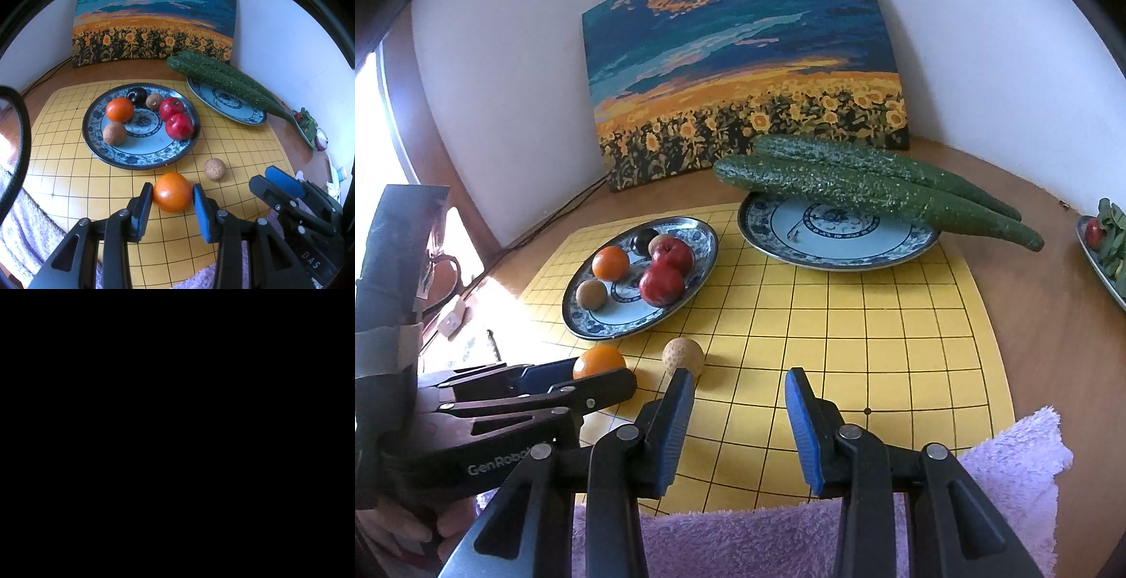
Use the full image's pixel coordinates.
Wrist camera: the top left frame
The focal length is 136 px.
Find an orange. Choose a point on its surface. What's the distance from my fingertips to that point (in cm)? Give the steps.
Where the fingertips would meet: pixel (171, 187), depth ≈ 13.1 cm
Orange: pixel (172, 192), depth ≈ 10.2 cm
Ahead = object depth - fingertip depth = 10.2 - 13.1 = -2.9 cm
Right of the fingertips ≈ 0.1 cm
Down from the fingertips ≈ -0.3 cm
Distance = √(ahead² + right² + down²) = √((-2.9)² + 0.1² + (-0.3)²) = 2.9 cm
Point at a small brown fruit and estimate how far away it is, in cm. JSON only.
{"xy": [214, 169], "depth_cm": 13.2}
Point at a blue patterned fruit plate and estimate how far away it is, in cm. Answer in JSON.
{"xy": [142, 155], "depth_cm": 14.2}
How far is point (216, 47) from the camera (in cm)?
32.2
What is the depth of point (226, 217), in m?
0.073
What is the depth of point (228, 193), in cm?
14.1
